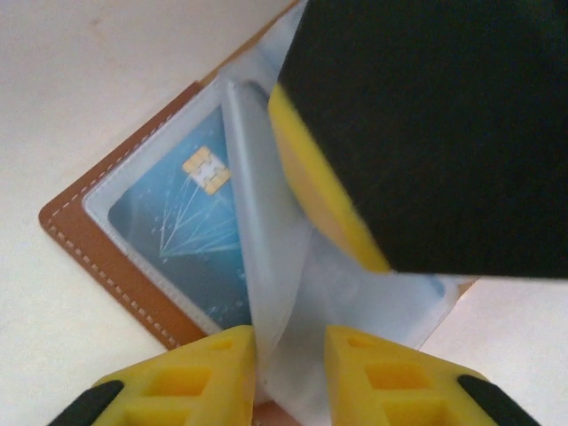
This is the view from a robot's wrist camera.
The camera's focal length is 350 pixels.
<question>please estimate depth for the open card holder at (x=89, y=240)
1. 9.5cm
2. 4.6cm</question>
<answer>1. 9.5cm</answer>
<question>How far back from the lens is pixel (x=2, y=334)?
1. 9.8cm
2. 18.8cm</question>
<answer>1. 9.8cm</answer>
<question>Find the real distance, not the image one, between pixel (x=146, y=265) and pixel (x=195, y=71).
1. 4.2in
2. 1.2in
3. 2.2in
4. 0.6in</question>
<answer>3. 2.2in</answer>
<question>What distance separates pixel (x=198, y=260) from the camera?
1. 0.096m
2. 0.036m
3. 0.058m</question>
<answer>1. 0.096m</answer>
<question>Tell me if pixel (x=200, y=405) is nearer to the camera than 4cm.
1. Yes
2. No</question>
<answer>2. No</answer>
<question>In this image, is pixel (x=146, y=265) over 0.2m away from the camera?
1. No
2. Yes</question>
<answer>1. No</answer>
